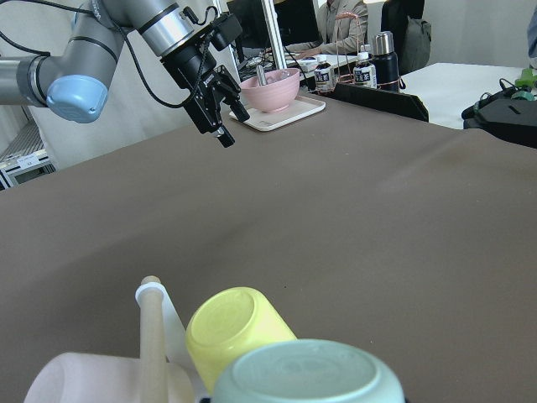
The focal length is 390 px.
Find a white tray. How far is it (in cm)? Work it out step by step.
Location: (303, 107)
Edge pixels: (245, 123), (325, 102)
Size in the image = √((325 − 245)² + (123 − 102)²) = 83 px
Real size ≈ 24.7 cm
Depth = focal length × real size ÷ size in the image = 390 × 24.7 ÷ 83 = 116.1 cm
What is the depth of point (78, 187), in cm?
106.6
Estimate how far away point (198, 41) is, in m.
0.57
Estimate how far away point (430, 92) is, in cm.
134.2
